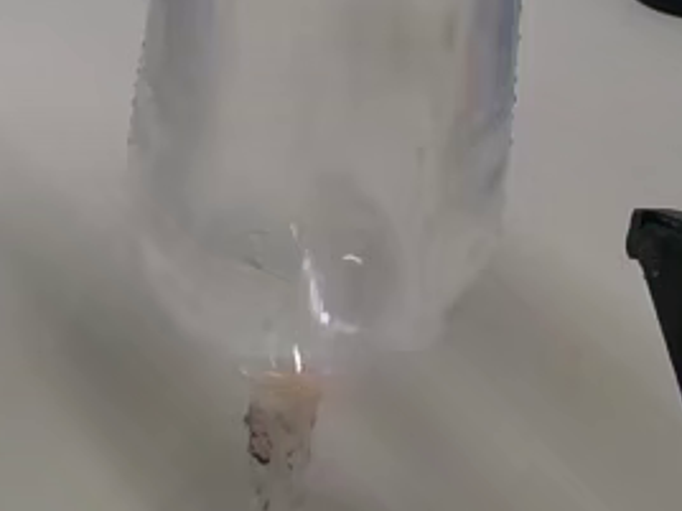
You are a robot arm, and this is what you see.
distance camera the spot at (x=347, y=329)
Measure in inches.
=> 7.1in
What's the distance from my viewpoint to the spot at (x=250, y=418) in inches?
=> 8.6in
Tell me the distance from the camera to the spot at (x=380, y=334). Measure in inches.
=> 7.3in
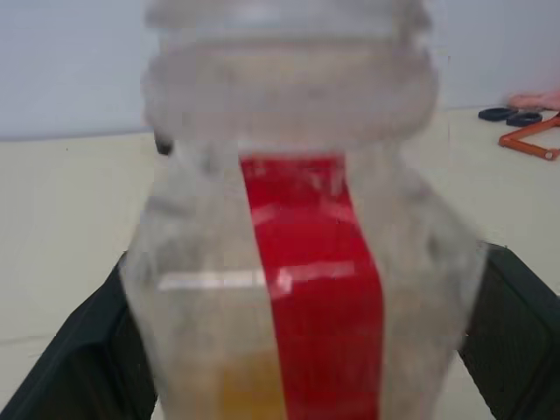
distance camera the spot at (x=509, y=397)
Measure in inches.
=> 2.6in
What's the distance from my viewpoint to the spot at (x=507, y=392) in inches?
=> 2.6in
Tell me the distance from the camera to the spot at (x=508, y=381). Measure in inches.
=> 2.6in
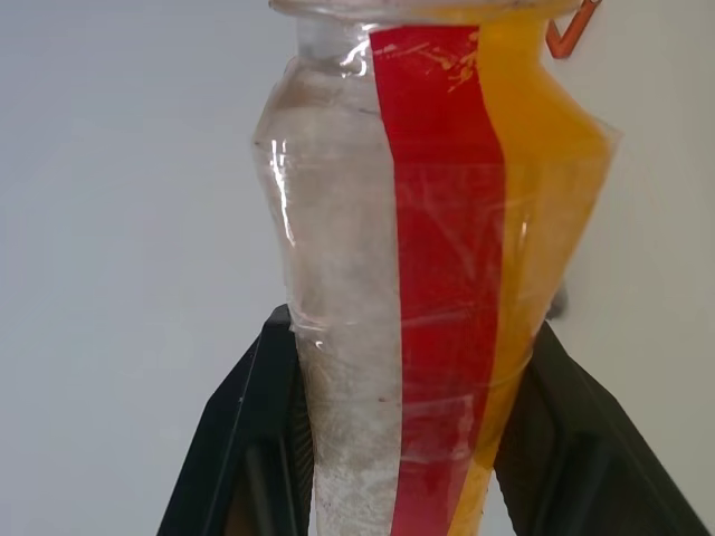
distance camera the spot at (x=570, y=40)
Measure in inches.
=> 15.3in
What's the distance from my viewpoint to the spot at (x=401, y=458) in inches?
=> 2.8in
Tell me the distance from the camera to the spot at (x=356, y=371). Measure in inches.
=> 2.6in
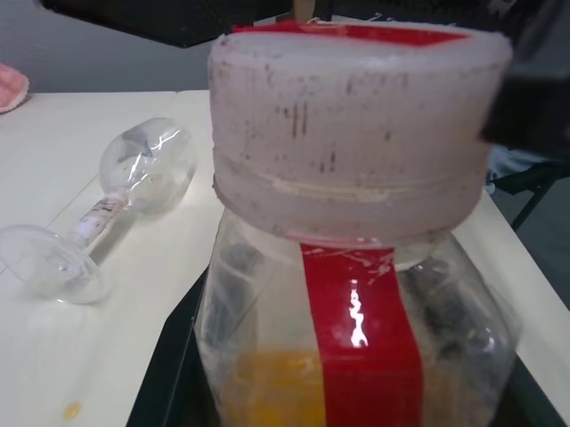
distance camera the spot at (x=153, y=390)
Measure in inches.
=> 2.2in
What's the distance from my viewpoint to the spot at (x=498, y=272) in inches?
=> 10.3in
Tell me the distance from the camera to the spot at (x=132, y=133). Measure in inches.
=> 12.9in
